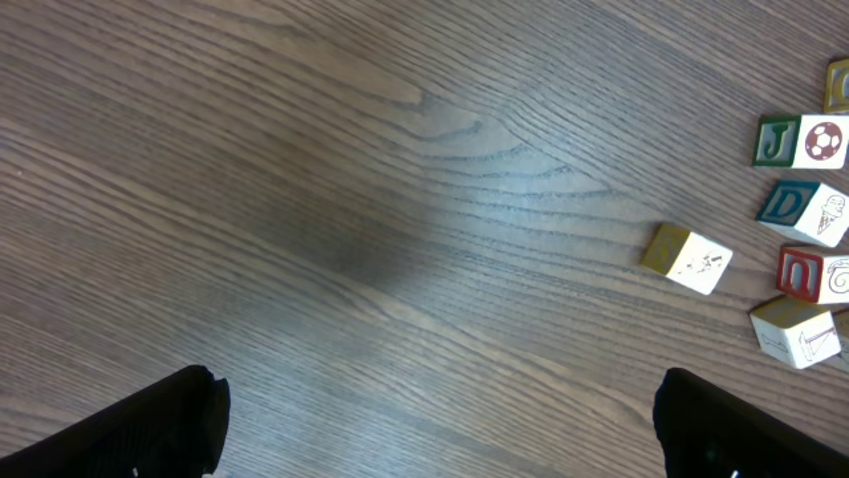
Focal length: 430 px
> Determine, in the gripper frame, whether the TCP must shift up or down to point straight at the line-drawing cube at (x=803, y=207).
Down.
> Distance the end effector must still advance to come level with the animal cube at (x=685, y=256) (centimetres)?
15.0 cm.
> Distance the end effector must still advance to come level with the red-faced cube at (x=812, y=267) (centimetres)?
16.0 cm.
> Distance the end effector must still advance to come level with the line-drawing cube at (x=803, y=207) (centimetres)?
16.5 cm.
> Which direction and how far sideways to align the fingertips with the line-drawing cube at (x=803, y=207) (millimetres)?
223 mm to the right.
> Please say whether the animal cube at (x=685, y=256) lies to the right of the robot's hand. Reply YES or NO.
YES.
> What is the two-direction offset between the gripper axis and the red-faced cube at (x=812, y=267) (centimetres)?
24.0 cm to the right / 5.9 cm down.
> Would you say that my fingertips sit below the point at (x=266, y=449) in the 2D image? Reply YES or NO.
NO.
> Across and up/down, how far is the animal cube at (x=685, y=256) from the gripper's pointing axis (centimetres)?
15.2 cm to the right / 4.7 cm down.
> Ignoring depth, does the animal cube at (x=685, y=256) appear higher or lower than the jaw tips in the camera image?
Higher.
